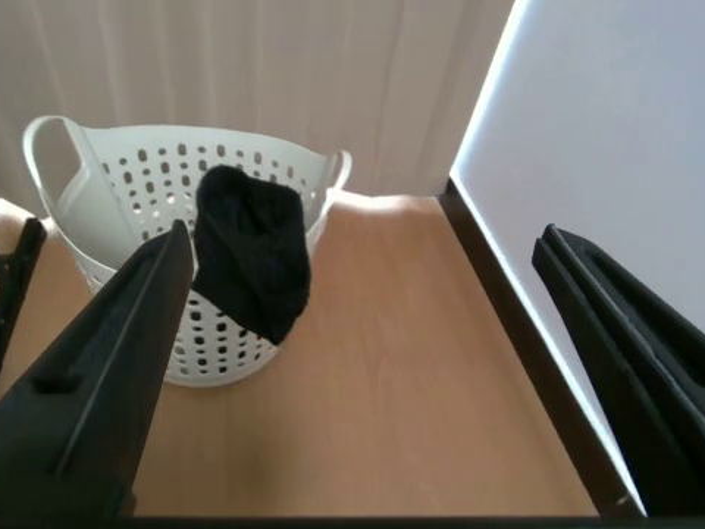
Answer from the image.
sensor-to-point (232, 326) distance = 0.667 m.
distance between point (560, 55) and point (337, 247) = 0.578 m.
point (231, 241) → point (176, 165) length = 0.411 m.
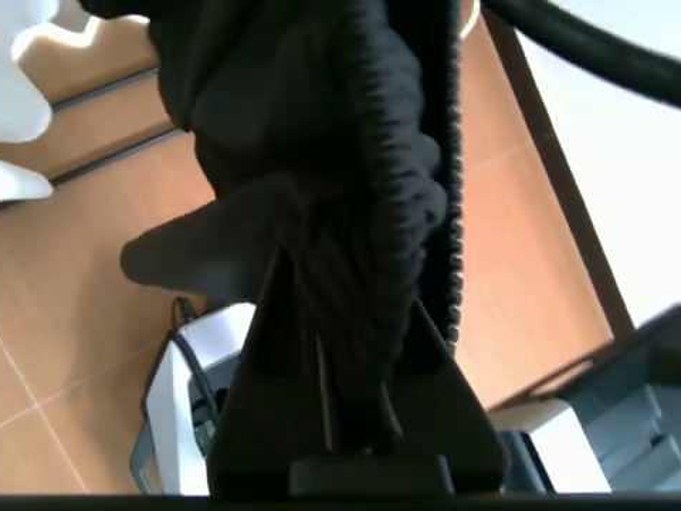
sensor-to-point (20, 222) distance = 1.027 m.
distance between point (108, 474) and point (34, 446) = 0.183 m.
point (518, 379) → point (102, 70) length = 1.480 m.
